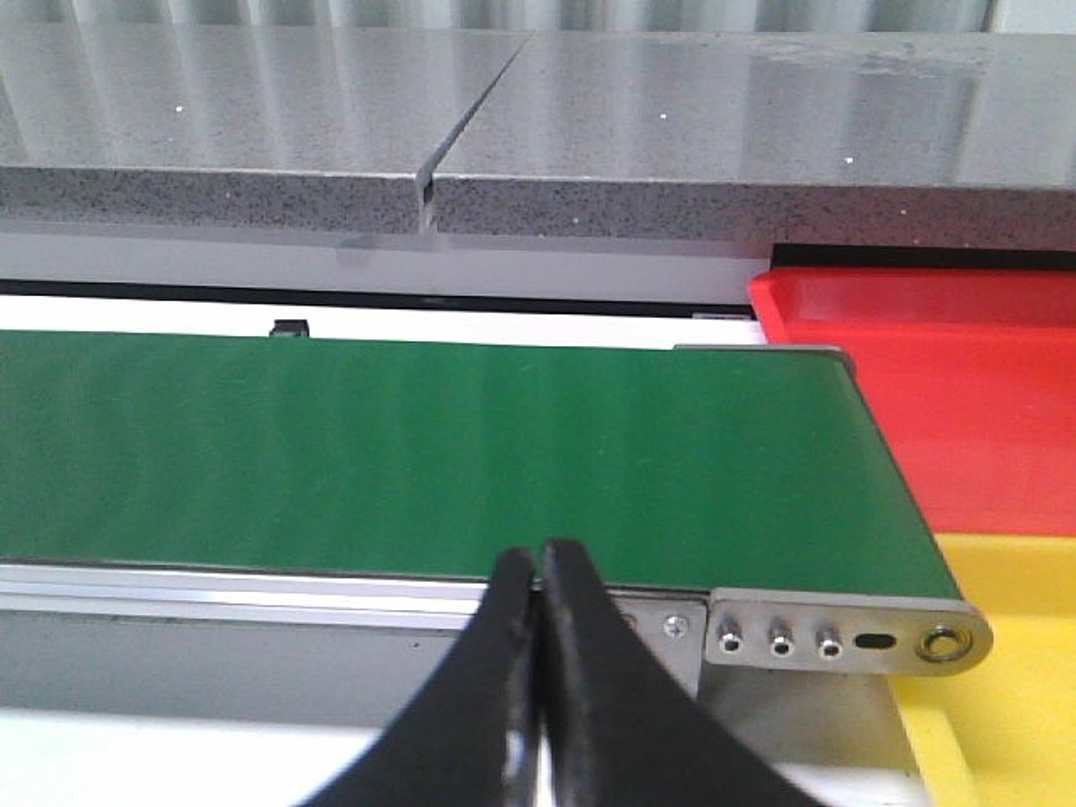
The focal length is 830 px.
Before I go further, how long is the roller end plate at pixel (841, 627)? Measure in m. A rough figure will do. 0.08
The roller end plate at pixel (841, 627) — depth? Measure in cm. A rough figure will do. 24
